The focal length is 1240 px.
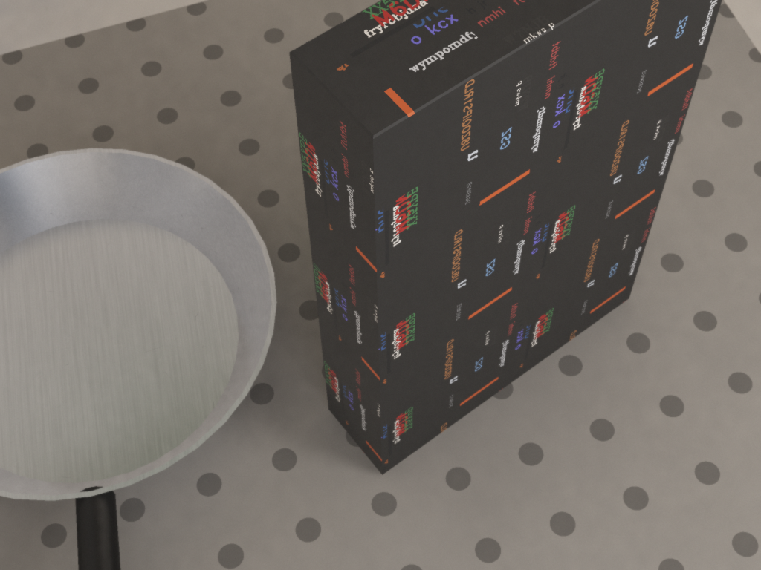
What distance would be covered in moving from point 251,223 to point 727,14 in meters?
0.399

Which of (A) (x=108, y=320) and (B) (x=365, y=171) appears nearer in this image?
(B) (x=365, y=171)

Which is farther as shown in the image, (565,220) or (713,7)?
(565,220)

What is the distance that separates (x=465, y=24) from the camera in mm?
482

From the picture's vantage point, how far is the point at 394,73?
1.541 ft

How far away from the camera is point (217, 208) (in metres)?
0.783

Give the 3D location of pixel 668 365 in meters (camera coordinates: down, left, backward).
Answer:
(0.049, -0.177, -0.761)

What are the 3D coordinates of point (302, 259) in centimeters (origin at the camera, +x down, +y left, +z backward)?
(-1.7, 5.1, -80.5)

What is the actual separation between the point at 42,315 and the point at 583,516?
13.97 inches

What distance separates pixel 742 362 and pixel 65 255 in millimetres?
433

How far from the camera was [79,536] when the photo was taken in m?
0.662

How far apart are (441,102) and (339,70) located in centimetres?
4.0

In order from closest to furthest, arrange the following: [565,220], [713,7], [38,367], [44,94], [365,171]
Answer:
[365,171] < [713,7] < [565,220] < [38,367] < [44,94]

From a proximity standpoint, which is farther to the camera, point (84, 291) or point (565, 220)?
point (84, 291)

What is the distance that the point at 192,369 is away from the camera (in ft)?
2.490

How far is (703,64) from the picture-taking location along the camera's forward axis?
88.6 centimetres

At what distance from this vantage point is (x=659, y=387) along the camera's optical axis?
2.472 ft

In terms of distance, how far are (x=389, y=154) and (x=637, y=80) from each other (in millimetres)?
153

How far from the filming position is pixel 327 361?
2.256 feet

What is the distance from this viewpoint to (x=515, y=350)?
0.719 metres

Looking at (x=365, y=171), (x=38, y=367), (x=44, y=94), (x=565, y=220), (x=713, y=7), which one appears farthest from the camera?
(x=44, y=94)

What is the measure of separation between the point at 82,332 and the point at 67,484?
103 millimetres

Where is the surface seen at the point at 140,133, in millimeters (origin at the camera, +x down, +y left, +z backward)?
(-105, 166, -860)
